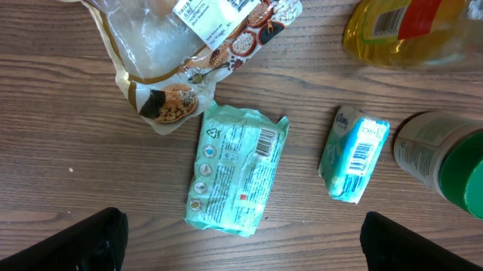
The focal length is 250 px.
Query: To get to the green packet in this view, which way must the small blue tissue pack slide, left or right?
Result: left
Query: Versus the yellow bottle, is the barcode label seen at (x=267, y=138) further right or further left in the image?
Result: left
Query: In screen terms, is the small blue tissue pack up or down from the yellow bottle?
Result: down
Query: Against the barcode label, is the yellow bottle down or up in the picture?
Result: up
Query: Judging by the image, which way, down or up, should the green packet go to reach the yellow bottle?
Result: up
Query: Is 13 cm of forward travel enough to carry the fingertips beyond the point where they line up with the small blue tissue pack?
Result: yes
